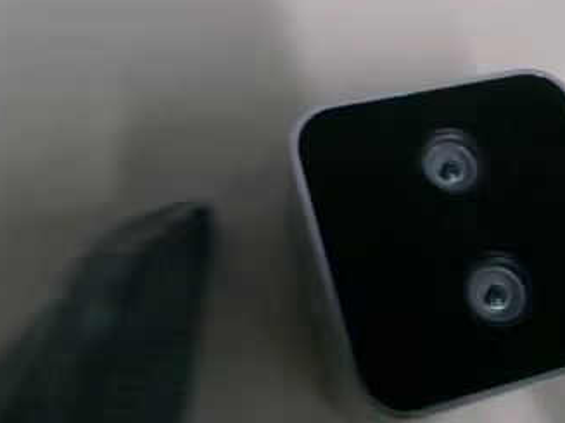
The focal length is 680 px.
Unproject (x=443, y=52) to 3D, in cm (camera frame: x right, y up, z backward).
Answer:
(3.2, 3.2, -13.4)

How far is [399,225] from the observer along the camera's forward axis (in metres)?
0.095

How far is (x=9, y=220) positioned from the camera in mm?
115

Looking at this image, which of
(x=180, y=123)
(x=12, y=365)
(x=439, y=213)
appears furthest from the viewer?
(x=180, y=123)

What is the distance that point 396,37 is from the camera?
0.135 m

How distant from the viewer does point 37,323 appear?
6.7cm

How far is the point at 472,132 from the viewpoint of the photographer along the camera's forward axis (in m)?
0.102

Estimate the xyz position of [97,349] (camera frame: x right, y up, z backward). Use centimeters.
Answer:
(-1.7, -1.2, -6.5)

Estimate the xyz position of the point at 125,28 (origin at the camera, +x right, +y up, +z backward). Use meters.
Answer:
(-0.029, 0.035, -0.132)

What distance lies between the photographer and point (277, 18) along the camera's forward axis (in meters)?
0.135

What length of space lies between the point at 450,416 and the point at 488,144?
0.140ft

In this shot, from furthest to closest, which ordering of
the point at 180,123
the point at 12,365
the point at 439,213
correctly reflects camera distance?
the point at 180,123 → the point at 439,213 → the point at 12,365

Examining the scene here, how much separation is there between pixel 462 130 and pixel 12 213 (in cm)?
7.3

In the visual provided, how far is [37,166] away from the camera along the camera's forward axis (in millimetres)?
120

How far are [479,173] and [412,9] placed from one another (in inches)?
2.11

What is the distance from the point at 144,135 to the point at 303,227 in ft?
0.126

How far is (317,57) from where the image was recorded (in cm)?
13.1

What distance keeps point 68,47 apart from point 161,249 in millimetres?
63

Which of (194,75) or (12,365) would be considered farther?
(194,75)

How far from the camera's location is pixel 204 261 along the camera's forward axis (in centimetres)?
9.7

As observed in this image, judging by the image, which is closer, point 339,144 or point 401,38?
point 339,144

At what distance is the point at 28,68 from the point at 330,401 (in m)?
0.079
